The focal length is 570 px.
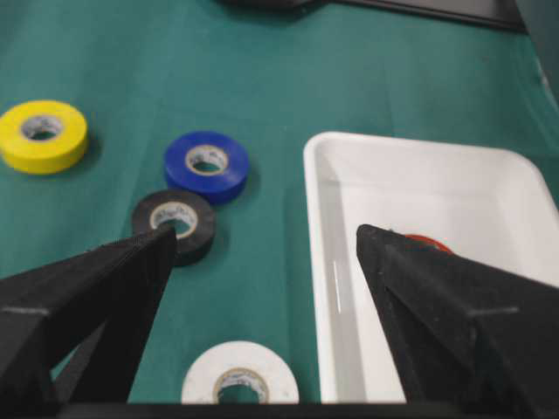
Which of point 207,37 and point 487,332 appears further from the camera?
point 207,37

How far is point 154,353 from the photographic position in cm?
39.0

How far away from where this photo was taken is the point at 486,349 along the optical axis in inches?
3.21

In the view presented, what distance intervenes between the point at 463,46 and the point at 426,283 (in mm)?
698

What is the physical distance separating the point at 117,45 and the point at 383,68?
301mm

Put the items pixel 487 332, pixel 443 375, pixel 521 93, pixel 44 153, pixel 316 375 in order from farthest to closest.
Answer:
pixel 521 93
pixel 44 153
pixel 316 375
pixel 443 375
pixel 487 332

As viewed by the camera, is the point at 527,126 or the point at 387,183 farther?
the point at 527,126

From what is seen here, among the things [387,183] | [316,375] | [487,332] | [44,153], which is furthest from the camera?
[387,183]

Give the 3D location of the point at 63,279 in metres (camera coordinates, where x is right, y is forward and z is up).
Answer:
(-0.039, 0.104, -0.011)

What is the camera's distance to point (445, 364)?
12.0cm

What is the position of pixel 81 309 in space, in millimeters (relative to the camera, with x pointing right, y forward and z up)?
(-33, 96, -16)

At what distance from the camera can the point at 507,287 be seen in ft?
0.32

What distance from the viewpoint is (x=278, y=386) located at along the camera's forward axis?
0.37 metres

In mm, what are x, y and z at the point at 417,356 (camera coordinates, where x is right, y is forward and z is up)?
(30, 121, -30)

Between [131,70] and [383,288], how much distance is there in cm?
50.5

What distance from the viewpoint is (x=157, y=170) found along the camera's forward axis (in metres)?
0.50

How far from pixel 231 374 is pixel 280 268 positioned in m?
0.11

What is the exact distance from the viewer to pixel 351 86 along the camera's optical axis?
62.8 centimetres

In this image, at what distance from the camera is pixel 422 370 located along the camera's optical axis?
0.12 metres

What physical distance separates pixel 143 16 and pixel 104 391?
604 mm

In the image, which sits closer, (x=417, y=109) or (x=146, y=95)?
(x=146, y=95)

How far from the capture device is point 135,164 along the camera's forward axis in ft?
1.63

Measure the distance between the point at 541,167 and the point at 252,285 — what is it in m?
0.35
